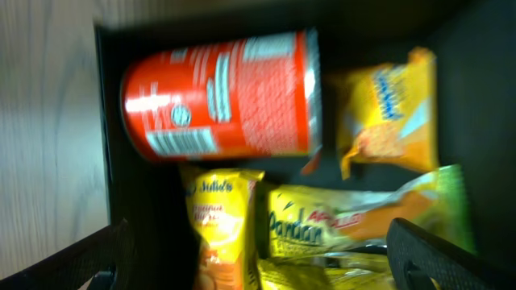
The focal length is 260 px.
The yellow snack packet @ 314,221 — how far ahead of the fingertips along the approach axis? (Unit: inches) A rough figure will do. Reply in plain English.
Only counting the approach direction, the yellow snack packet @ 314,221 is forward of the fingertip plane by 2 inches.
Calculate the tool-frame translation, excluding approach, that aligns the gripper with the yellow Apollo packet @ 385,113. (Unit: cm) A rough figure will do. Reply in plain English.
Aligning the claw with the yellow Apollo packet @ 385,113 in the gripper frame takes 7 centimeters to the right and 3 centimeters up.
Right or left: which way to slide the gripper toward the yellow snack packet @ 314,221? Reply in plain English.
In the photo, the yellow snack packet @ 314,221 is found to the right of the gripper.
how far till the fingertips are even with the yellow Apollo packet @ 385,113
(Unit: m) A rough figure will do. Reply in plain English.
Moving straight along its axis, the tool tip reaches the level of the yellow Apollo packet @ 385,113 after 0.07 meters.
